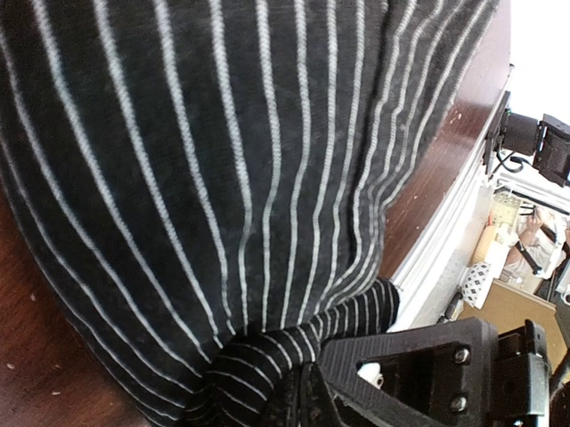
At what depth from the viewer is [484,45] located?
0.218m

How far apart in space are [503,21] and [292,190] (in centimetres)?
47.4

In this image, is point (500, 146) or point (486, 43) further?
point (500, 146)

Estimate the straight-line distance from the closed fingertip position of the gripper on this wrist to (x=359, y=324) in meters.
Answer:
0.029

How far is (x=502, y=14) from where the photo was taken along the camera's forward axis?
279mm

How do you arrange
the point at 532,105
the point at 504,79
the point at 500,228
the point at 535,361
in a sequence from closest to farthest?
the point at 535,361
the point at 504,79
the point at 532,105
the point at 500,228

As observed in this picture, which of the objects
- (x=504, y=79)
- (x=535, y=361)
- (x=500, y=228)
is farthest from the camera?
(x=500, y=228)

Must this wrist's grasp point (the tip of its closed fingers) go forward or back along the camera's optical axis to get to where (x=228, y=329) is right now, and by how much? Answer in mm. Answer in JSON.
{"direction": "back", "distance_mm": 21}

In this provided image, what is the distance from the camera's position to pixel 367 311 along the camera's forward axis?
0.103m

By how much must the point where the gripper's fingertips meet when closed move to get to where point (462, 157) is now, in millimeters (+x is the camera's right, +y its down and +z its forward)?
(159, -114, 155)

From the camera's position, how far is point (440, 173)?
0.670 ft

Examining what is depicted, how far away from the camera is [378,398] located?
0.086 metres

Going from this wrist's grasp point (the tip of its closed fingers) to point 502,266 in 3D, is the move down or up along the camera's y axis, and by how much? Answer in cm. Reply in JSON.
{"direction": "down", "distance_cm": 6.9}

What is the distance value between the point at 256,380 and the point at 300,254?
1.40 inches

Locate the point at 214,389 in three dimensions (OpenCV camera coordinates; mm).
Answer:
(-22, 45, 71)

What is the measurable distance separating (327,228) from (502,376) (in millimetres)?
102

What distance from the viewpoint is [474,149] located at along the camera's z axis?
28.5 cm

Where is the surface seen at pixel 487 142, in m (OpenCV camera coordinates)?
(0.264, -0.108, 0.340)

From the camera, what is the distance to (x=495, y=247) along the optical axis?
0.671 m

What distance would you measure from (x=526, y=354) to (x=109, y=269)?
143 millimetres

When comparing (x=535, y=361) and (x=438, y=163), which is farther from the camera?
(x=438, y=163)

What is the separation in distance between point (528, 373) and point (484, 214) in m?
0.653

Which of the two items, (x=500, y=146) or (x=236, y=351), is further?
(x=500, y=146)

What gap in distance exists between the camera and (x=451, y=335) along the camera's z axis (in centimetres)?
10.5

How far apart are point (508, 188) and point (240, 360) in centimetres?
78.6

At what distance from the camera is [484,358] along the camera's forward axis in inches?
3.73

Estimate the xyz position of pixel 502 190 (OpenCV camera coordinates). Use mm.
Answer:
(538, -81, 640)
